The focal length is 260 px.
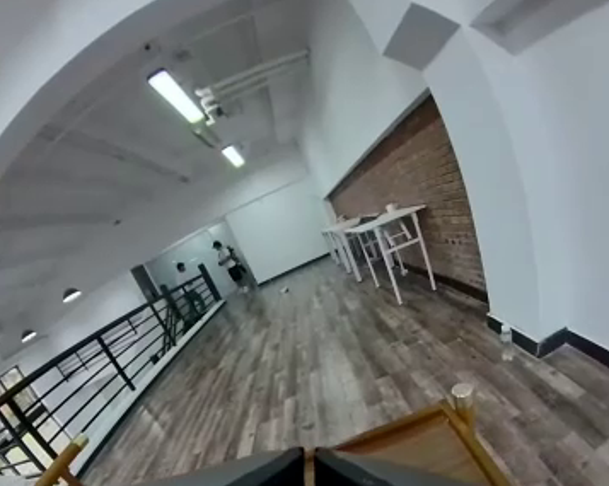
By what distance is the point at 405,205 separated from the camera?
2530 millimetres

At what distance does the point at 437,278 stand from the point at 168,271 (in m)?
4.832

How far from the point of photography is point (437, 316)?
1.698m

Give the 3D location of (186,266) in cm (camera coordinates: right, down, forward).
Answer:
(-237.3, 39.6, 499.8)

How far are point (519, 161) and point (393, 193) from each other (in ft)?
6.079

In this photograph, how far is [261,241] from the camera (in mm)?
5424

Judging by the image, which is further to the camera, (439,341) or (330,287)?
(330,287)

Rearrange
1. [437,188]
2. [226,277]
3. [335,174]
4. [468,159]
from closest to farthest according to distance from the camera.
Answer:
[468,159] → [437,188] → [335,174] → [226,277]

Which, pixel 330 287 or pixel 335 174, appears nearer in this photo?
pixel 330 287

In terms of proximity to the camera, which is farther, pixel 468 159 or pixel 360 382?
pixel 360 382

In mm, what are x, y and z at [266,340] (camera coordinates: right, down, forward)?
(-417, 1039, 2637)

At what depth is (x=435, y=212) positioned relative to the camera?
1.992 metres

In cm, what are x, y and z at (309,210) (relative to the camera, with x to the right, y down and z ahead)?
(10.6, -69.0, 563.4)

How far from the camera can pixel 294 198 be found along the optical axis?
5.606m

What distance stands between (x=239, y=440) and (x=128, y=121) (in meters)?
3.861

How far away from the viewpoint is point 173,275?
4.946 m

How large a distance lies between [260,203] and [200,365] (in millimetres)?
3579

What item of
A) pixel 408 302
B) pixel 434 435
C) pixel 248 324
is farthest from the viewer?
pixel 248 324

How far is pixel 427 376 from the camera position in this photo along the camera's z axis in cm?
114.6

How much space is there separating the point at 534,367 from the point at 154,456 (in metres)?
2.437

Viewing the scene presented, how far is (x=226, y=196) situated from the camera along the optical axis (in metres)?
5.372

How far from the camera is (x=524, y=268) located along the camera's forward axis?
95.2 cm

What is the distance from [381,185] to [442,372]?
2.228m
